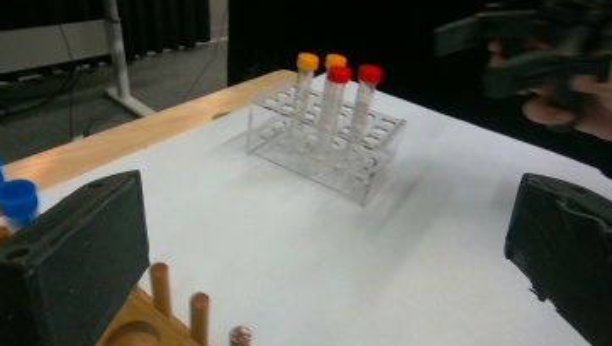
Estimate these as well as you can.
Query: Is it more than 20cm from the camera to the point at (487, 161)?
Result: Yep.
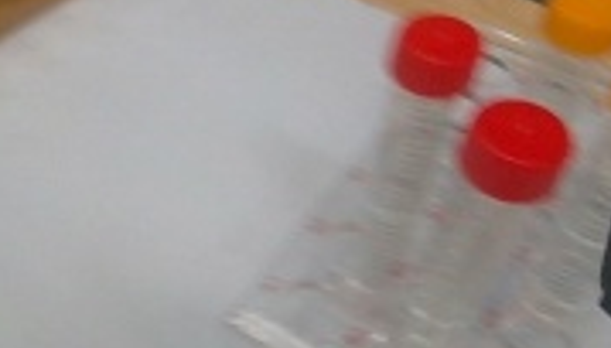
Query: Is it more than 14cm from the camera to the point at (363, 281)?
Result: Yep.
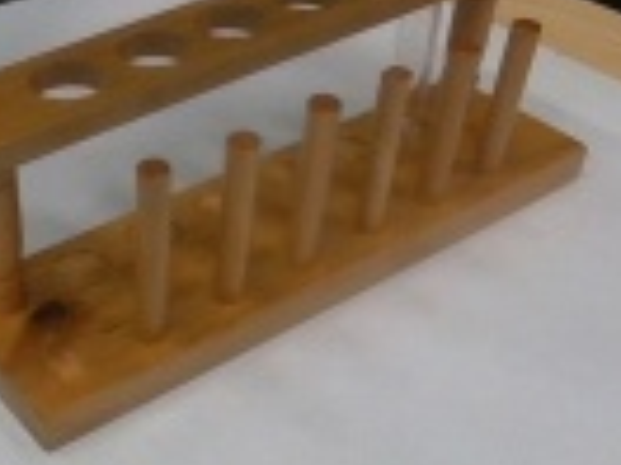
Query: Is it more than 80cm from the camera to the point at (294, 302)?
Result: Nope.
